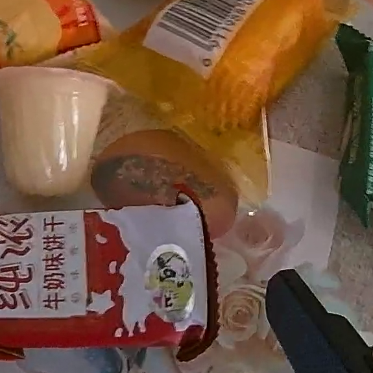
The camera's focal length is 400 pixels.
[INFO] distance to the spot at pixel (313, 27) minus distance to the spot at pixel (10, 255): 3 cm.
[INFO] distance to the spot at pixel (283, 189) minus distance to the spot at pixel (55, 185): 3 cm.
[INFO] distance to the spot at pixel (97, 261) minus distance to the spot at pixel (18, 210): -3 cm.
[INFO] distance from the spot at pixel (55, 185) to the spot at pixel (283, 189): 8 cm.
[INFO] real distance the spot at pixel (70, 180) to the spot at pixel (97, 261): 3 cm.
